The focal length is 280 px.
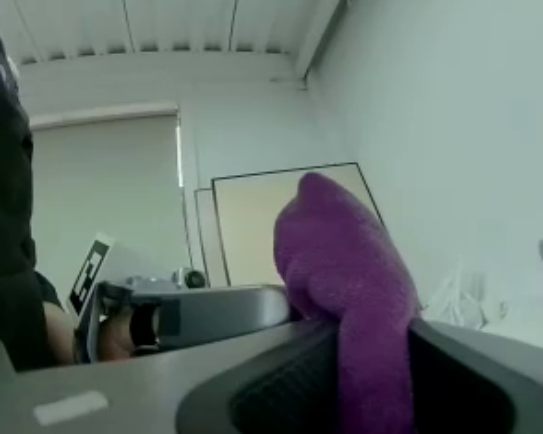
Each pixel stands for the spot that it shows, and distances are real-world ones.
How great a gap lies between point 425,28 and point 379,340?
1.409m

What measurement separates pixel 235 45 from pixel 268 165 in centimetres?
103.7

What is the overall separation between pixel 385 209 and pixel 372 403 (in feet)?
5.210

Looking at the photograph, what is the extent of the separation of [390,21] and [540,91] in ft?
3.214

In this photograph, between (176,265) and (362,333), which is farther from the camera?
(176,265)

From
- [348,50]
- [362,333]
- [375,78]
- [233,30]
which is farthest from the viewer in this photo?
[233,30]

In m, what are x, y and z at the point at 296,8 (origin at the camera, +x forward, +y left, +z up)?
(1.762, -0.069, 1.503)

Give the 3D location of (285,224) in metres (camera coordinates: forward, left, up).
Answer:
(0.126, -0.006, -0.003)

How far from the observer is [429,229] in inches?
46.95

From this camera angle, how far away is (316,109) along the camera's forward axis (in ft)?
7.257

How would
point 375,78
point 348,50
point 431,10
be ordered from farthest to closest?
1. point 348,50
2. point 375,78
3. point 431,10

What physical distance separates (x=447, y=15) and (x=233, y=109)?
1.679 metres

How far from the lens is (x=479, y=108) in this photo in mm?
786

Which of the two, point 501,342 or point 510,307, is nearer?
point 501,342

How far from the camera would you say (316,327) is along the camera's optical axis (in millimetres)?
102

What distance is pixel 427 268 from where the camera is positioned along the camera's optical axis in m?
1.247

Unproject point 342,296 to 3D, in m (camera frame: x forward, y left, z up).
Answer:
(0.101, -0.025, -0.030)

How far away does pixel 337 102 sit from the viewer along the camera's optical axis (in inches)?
76.36

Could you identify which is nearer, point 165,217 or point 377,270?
point 377,270

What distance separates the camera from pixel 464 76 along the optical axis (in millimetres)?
824

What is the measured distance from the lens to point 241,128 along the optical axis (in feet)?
7.031

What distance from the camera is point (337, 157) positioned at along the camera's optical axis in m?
1.997

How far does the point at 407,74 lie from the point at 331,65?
0.934 meters
